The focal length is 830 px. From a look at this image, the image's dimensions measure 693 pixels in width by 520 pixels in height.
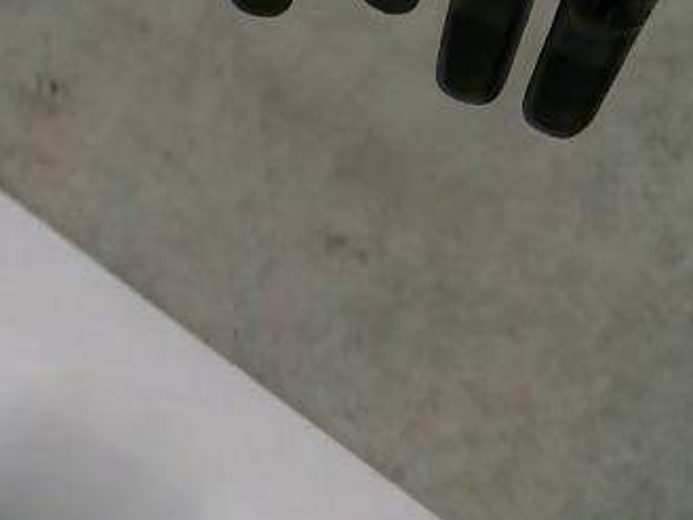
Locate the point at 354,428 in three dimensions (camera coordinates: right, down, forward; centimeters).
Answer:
(0.5, 11.3, 55.8)

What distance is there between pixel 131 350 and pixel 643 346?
314 mm

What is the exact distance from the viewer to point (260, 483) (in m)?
0.440

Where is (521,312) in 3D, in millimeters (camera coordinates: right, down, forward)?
(107, 34, 536)

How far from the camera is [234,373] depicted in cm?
53.4

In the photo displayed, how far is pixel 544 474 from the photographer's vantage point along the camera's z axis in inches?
22.23

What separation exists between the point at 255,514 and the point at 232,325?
0.159 meters

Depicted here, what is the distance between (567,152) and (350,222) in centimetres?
13.2

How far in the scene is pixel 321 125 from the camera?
1.669ft

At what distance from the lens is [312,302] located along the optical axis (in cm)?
53.7

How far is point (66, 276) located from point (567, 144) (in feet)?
1.006

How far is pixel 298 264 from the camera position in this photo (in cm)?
53.1

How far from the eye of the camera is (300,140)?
1.678 feet

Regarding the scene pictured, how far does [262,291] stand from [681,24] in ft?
0.928

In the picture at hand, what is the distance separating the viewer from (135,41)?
0.498m

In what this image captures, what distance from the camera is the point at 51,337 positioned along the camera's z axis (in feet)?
1.370

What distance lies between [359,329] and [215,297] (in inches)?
3.74

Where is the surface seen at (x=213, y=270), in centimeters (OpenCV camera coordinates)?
(-8.6, 0.7, 53.3)
